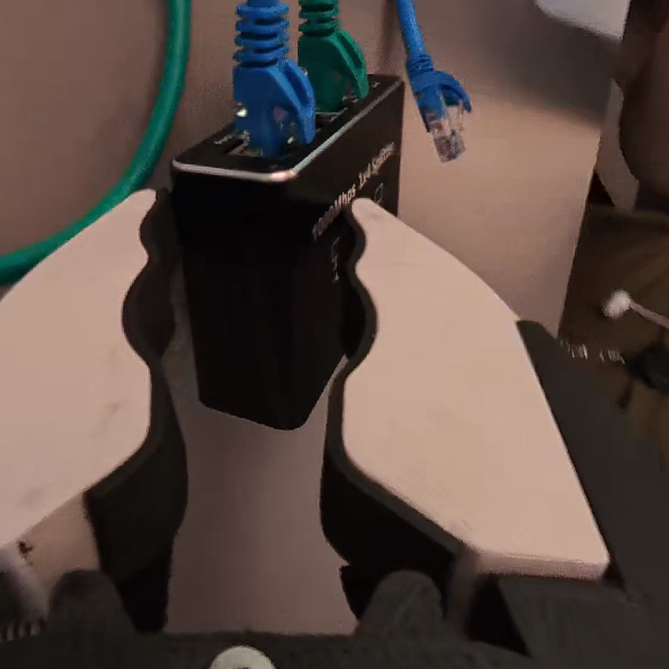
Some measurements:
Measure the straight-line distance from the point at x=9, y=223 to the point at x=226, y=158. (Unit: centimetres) ~6.2 centimetres
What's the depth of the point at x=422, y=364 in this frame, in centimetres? ~8.8 centimetres
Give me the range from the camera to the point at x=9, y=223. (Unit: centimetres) ~14.3 centimetres
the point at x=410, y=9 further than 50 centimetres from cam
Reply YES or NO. NO
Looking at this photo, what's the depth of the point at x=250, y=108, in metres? ~0.119 metres
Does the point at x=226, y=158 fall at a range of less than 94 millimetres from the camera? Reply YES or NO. NO
